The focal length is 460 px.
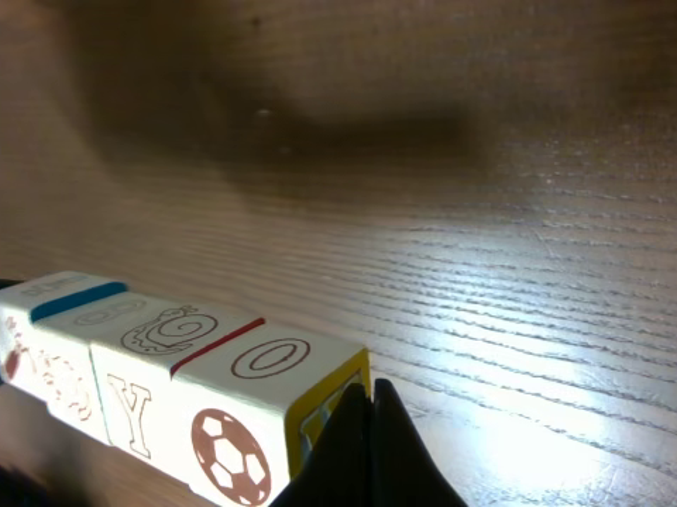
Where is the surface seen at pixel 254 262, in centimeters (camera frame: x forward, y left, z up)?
(21.9, 3.9, -0.4)

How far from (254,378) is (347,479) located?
0.134 ft

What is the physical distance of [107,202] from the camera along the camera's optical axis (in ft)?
0.867

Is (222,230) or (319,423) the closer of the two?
(319,423)

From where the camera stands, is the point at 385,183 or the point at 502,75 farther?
the point at 385,183

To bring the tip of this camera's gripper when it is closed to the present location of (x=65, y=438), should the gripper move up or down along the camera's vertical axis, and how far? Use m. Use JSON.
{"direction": "down", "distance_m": 0.115}

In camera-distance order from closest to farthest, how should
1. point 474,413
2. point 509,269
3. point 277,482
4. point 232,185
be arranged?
1. point 277,482
2. point 509,269
3. point 474,413
4. point 232,185

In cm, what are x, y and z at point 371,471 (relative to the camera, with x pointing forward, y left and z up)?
(6.3, -0.5, -3.0)

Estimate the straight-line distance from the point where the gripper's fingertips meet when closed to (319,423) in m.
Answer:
0.008

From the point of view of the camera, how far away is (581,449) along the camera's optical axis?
162mm

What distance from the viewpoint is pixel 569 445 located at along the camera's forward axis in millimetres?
164

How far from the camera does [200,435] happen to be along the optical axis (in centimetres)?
9.9

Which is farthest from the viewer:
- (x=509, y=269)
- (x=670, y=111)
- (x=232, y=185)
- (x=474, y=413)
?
(x=232, y=185)

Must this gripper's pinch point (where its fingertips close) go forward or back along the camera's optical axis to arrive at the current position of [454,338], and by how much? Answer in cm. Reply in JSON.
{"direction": "forward", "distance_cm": 8.2}

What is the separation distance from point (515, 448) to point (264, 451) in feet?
0.413

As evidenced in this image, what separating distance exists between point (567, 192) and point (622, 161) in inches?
0.69

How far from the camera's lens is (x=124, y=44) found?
225mm

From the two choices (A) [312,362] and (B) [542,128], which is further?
(B) [542,128]

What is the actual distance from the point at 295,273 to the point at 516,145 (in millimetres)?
109

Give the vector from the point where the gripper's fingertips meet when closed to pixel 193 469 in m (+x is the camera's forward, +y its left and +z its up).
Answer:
(0.010, 0.037, -0.015)

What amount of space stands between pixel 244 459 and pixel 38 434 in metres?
0.404

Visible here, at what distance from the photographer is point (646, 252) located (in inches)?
5.34

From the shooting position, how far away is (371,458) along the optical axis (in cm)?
6.6

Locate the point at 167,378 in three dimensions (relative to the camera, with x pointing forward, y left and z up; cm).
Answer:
(10.2, 3.7, -2.7)

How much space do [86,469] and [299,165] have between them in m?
0.332

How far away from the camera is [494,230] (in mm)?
158

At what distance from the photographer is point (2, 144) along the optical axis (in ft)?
1.001
